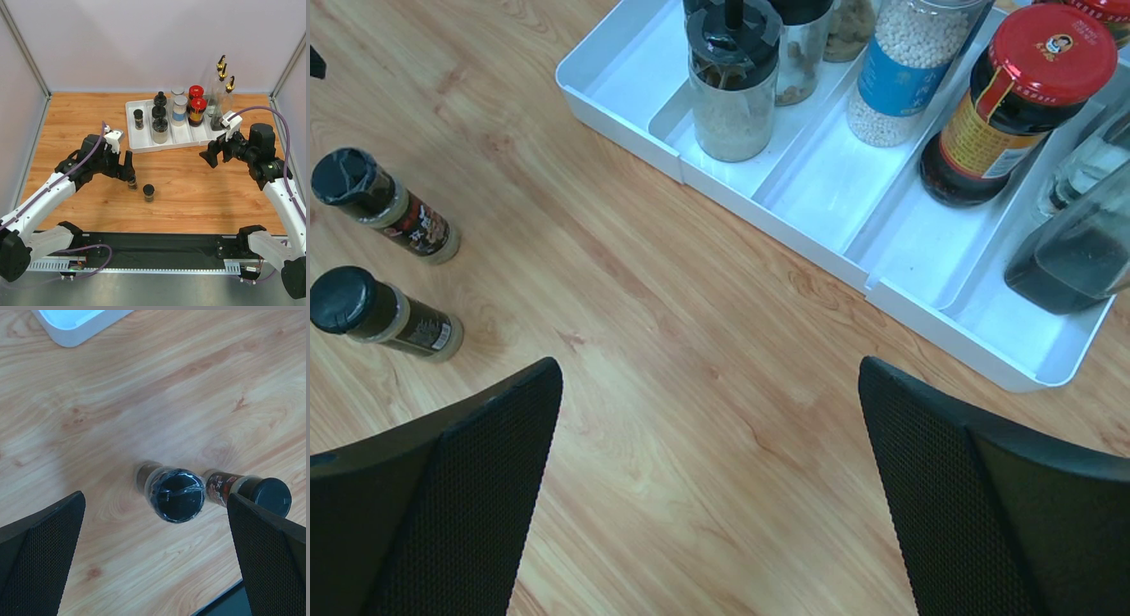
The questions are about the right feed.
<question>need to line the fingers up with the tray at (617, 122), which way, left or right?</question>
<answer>left</answer>
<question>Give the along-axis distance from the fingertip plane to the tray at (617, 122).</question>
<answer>11.0 in</answer>
